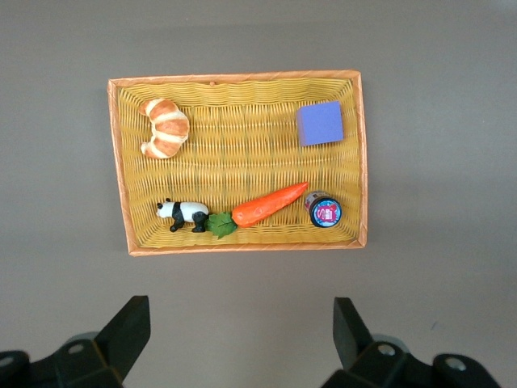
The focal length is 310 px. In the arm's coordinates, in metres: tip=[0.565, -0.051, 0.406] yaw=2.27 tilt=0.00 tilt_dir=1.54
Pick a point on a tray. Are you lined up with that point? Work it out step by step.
Tray: pixel (241, 153)
Where the gripper would land: (254, 214)
Error right in the picture ≈ -0.023 m
Error up in the picture ≈ 0.104 m
Picture right, in the arm's axes = (cos(yaw), sin(yaw)) = (cos(2.27), sin(2.27)) = (-0.644, 0.765)
Picture up, in the arm's axes = (-sin(yaw), cos(yaw)) = (-0.765, -0.644)
Move = error right × picture right + error up × picture up = -0.023 × (-0.644, 0.765) + 0.104 × (-0.765, -0.644) = (-0.065, -0.085) m
New position = tip + move = (0.565, -0.051) + (-0.065, -0.085) = (0.500, -0.136) m
Distance to move = √((-0.065)² + (-0.085)²) = 0.107 m
Lined up (within 0.02 m)? 0.107 ≥ 0.02, so no
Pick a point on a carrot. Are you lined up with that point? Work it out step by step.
Carrot: pixel (252, 212)
Where the gripper would land: (254, 214)
Error right in the picture ≈ -0.004 m
Error up in the picture ≈ 0.005 m
Picture right, in the arm's axes = (cos(yaw), sin(yaw)) = (cos(2.27), sin(2.27)) = (-0.644, 0.765)
Picture up, in the arm's axes = (-sin(yaw), cos(yaw)) = (-0.765, -0.644)
Move = error right × picture right + error up × picture up = -0.004 × (-0.644, 0.765) + 0.005 × (-0.765, -0.644) = (-0.001, -0.006) m
New position = tip + move = (0.565, -0.051) + (-0.001, -0.006) = (0.564, -0.057) m
Distance to move = √((-0.001)² + (-0.006)²) = 0.006 m
Lined up (within 0.02 m)? 0.006 < 0.02, so yes
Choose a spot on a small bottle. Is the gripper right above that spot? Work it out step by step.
Small bottle: pixel (324, 209)
Where the gripper would land: (254, 214)
Error right in the picture ≈ 0.107 m
Error up in the picture ≈ 0.014 m
Picture right, in the arm's axes = (cos(yaw), sin(yaw)) = (cos(2.27), sin(2.27)) = (-0.644, 0.765)
Picture up, in the arm's axes = (-sin(yaw), cos(yaw)) = (-0.765, -0.644)
Move = error right × picture right + error up × picture up = 0.107 × (-0.644, 0.765) + 0.014 × (-0.765, -0.644) = (-0.080, 0.073) m
New position = tip + move = (0.565, -0.051) + (-0.080, 0.073) = (0.485, 0.022) m
Distance to move = √((-0.080)² + 0.073²) = 0.108 m
Lined up (within 0.02 m)? 0.108 ≥ 0.02, so no
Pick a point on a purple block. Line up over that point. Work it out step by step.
Purple block: pixel (320, 124)
Where the gripper would land: (254, 214)
Error right in the picture ≈ 0.104 m
Error up in the picture ≈ 0.144 m
Picture right, in the arm's axes = (cos(yaw), sin(yaw)) = (cos(2.27), sin(2.27)) = (-0.644, 0.765)
Picture up, in the arm's axes = (-sin(yaw), cos(yaw)) = (-0.765, -0.644)
Move = error right × picture right + error up × picture up = 0.104 × (-0.644, 0.765) + 0.144 × (-0.765, -0.644) = (-0.177, -0.013) m
New position = tip + move = (0.565, -0.051) + (-0.177, -0.013) = (0.388, -0.064) m
Distance to move = √((-0.177)² + (-0.013)²) = 0.177 m
Lined up before moving (within 0.02 m)? 0.177 ≥ 0.02, so no
